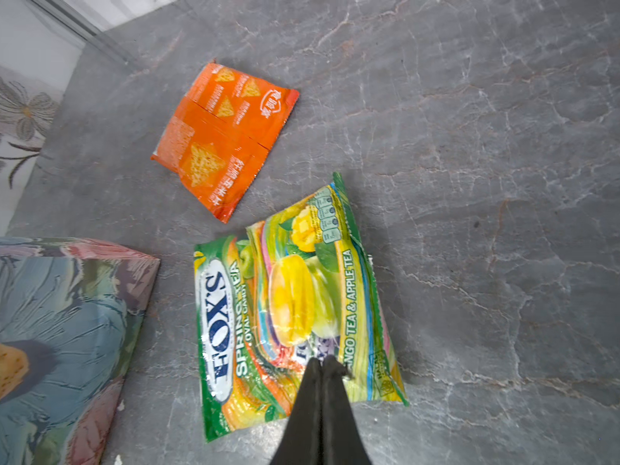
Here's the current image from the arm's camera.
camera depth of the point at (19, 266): 7.8 in.
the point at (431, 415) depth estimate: 5.8 in.
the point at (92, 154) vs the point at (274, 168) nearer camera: The point at (274, 168).
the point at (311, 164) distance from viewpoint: 8.8 in.
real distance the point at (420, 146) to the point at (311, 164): 3.4 in.
